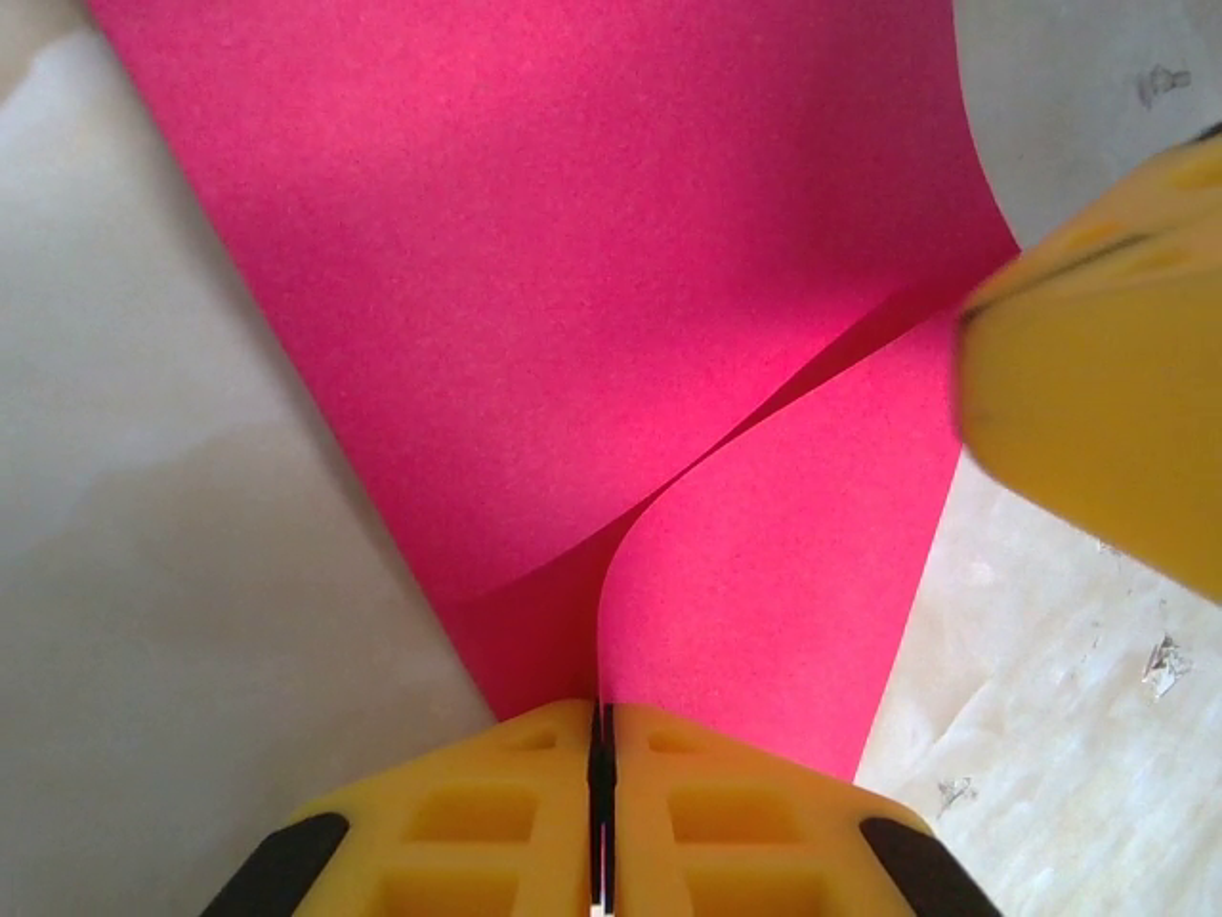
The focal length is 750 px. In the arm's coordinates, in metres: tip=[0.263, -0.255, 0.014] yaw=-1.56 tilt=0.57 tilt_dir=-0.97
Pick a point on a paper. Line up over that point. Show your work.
Paper: pixel (548, 237)
Where the gripper would land: (597, 732)
Gap right in the picture ~ -0.007 m
Gap up in the picture ~ 0.060 m
Picture right, in the arm's axes = (cos(yaw), sin(yaw)) = (cos(-1.56), sin(-1.56)) = (0.011, -1.000)
Picture up, in the arm's axes = (-sin(yaw), cos(yaw)) = (1.000, 0.011)
Move = gap right * picture right + gap up * picture up = -0.007 * (0.011, -1.000) + 0.060 * (1.000, 0.011) = (0.060, 0.008) m
Target = tip + move = (0.263, -0.255) + (0.060, 0.008) = (0.323, -0.247) m
Distance to move = sqrt(0.060**2 + 0.008**2) = 0.061 m
Lined up before the move (within 0.02 m)? 0.061 >= 0.02, so no
